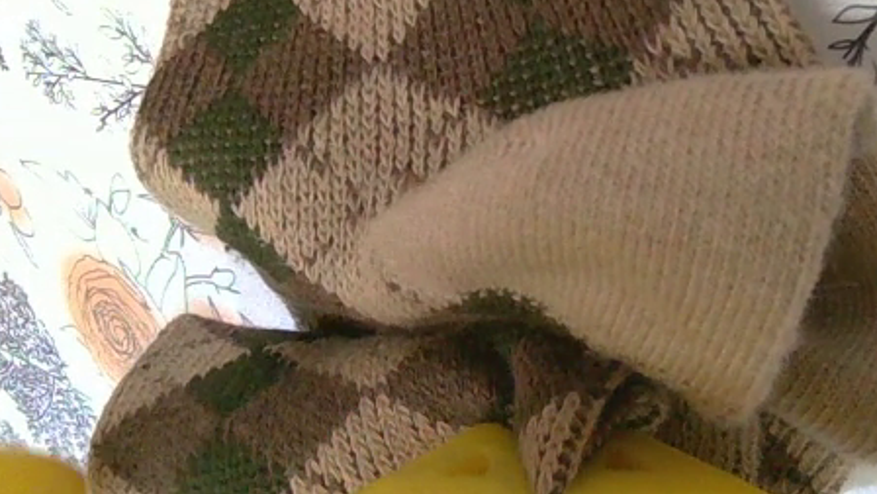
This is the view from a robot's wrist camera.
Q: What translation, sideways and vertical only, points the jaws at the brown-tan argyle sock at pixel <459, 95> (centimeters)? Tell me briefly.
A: Jog 1.0 centimetres left and 4.3 centimetres up.
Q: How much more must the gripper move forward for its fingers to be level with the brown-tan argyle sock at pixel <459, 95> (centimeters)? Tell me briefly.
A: Around 1.2 centimetres forward.
